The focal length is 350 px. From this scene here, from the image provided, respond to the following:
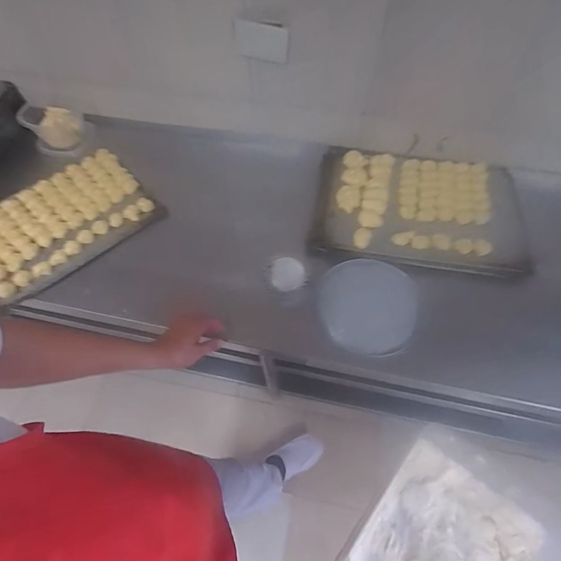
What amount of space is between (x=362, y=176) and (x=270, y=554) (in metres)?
1.235

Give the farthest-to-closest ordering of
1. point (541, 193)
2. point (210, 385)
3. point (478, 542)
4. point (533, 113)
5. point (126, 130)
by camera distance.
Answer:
point (210, 385) → point (126, 130) → point (541, 193) → point (533, 113) → point (478, 542)

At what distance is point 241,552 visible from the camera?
1.163 m

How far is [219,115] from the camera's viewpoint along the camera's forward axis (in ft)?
3.514

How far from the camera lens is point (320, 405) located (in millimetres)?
1365

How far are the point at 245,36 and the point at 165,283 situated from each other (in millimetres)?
599

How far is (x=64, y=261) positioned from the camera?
84.2cm

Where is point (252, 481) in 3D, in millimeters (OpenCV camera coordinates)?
(-79, 569, 992)

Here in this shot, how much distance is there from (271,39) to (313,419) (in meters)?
1.221

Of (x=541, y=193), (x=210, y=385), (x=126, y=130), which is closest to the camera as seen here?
(x=541, y=193)

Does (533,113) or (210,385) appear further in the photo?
(210,385)

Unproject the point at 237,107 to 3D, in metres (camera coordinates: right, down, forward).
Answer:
(-0.127, -0.510, 1.035)

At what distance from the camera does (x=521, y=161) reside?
2.975 feet

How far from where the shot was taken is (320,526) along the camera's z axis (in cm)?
119.1

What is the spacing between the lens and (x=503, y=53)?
2.555 feet

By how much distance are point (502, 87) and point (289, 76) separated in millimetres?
506

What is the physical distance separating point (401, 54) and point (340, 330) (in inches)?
26.17

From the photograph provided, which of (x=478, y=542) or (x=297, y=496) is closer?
(x=478, y=542)

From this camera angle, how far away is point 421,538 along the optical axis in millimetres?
552

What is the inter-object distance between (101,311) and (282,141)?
0.686 metres

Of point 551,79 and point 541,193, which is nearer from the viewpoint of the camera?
point 551,79

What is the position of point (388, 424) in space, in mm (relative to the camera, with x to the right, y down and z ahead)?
(380, 508, 1233)

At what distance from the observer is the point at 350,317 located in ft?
2.408
